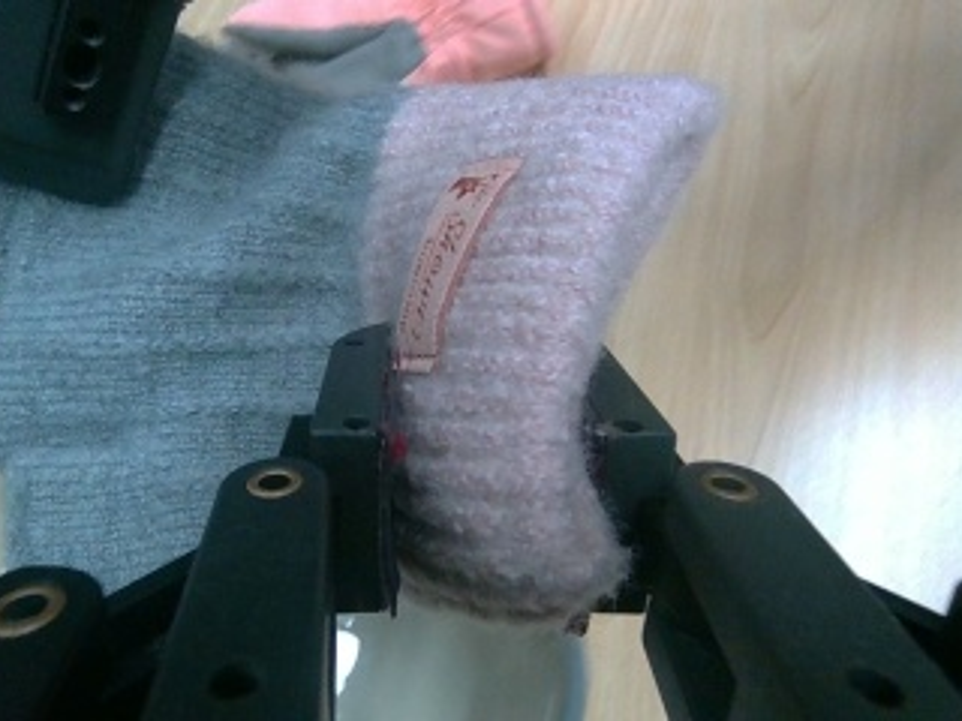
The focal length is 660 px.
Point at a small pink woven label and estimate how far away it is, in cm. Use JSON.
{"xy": [455, 256], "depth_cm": 9.1}
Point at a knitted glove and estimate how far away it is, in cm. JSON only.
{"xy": [112, 362], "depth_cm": 10.9}
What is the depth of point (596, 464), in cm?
7.7
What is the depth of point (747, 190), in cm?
28.7
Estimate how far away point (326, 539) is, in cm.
6.1
